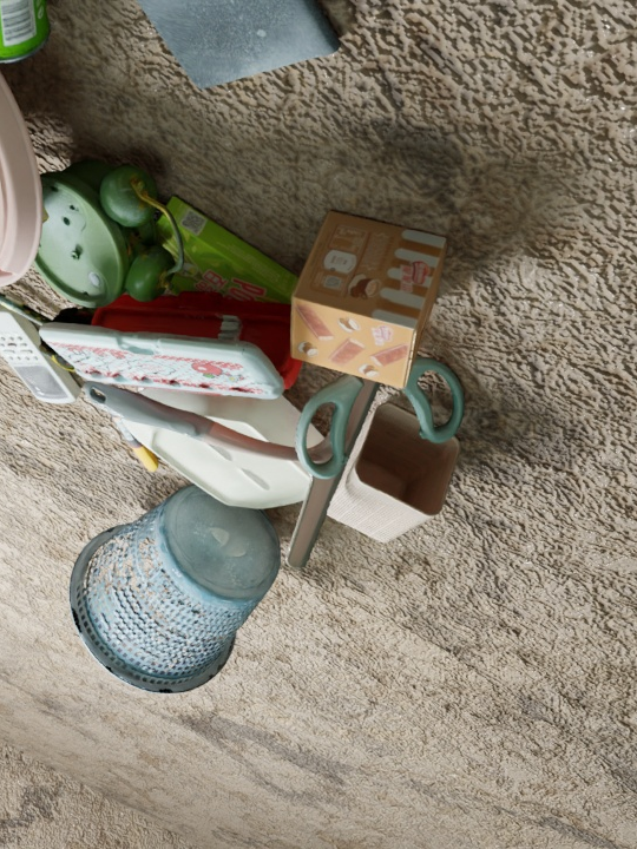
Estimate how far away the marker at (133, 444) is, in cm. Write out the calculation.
Edges: (112, 420), (158, 468)
True size across the view ~ 7.5 cm
Size in the image = sqrt((158 - 112)**2 + (468 - 420)**2) = 66 px
Focal length ~ 1080 px
Distance from the camera = focal length * true size / size in the image = 1080 * 7.5 / 66 = 122.7 cm
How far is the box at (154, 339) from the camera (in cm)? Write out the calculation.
Edges: (41, 336), (301, 362)
True size across the view ~ 21.3 cm
Size in the image = sqrt((301 - 41)**2 + (362 - 336)**2) = 261 px
Distance from the camera = focal length * true size / size in the image = 1080 * 21.3 / 261 = 88.1 cm
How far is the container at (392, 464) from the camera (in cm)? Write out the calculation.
Edges: (413, 414), (355, 529)
True size across the view ~ 12.3 cm
Size in the image = sqrt((413 - 355)**2 + (529 - 414)**2) = 129 px
Distance from the camera = focal length * true size / size in the image = 1080 * 12.3 / 129 = 103.0 cm
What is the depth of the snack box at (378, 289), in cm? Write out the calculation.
Edges: (386, 223), (341, 373)
True size across the view ~ 12.0 cm
Size in the image = sqrt((386 - 341)**2 + (373 - 223)**2) = 157 px
Distance from the camera = focal length * true size / size in the image = 1080 * 12.0 / 157 = 82.5 cm
